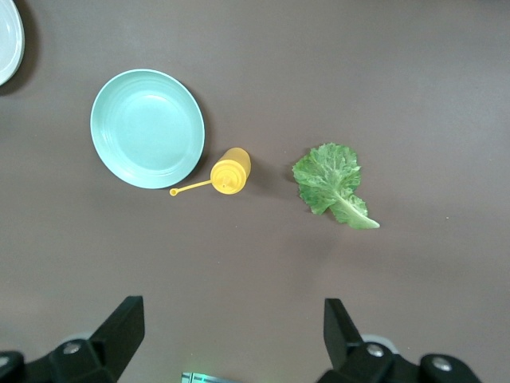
If you counted objects on each side of the photo's vertical midline, which side's count, left or right, would include the mint green plate at (147, 132)? -> Left
Someone behind the camera has a finger on the green lettuce leaf at (327, 175). Should I tell them to slide it right or left to reach the yellow squeeze bottle at (231, 171)? -> Left
Switching this landscape shot to portrait by rotating it 90 degrees to the left, is the yellow squeeze bottle at (231, 171) below or above the green lettuce leaf at (327, 175)? -> Below
